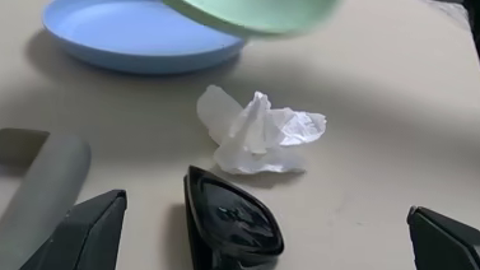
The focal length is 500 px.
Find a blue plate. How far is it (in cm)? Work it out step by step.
Position in the image: (117, 28)
Opposite edges: (46, 7), (234, 54)
Size in the image = sqrt((234 - 46)^2 + (54 - 7)^2) = 194 px
Real size ≈ 17.6 cm
Depth = focal length * real size / size in the image = 500 * 17.6 / 194 = 45.4 cm
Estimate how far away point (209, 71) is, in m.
0.441
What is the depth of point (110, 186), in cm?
30.2
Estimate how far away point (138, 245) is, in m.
0.267
